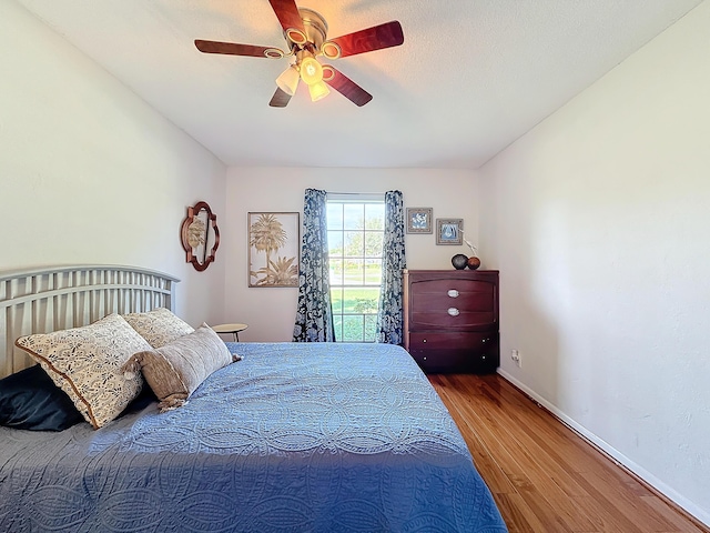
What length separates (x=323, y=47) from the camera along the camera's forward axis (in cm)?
144

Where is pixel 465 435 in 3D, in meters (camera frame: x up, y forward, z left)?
(-1.20, 2.19, -0.78)

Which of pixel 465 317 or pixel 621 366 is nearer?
pixel 621 366

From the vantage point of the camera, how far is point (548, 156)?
2.60 m

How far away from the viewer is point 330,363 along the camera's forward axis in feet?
6.49

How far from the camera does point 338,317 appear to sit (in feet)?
13.2

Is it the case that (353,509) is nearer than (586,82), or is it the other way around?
(353,509)

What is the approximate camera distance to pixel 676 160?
5.22 ft

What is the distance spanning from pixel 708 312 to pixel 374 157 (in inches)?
114

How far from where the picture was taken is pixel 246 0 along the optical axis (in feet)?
4.64

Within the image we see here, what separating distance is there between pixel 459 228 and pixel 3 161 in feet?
12.9

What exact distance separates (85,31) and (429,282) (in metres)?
3.23

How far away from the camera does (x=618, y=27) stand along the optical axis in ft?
5.19

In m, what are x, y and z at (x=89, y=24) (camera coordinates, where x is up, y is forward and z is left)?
(1.25, 1.59, 1.37)

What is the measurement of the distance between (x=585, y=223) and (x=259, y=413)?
2439mm

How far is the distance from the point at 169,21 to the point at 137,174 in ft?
3.68

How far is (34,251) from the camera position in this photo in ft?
5.04

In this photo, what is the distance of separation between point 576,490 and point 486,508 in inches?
41.8

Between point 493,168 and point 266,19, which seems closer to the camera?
point 266,19

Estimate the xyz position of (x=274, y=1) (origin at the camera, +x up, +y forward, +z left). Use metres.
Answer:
(1.02, 1.19, 0.31)

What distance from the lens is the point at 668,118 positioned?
1.62 metres

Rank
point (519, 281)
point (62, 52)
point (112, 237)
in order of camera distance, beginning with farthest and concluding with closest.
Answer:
1. point (519, 281)
2. point (112, 237)
3. point (62, 52)

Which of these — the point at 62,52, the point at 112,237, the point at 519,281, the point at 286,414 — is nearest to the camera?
the point at 286,414
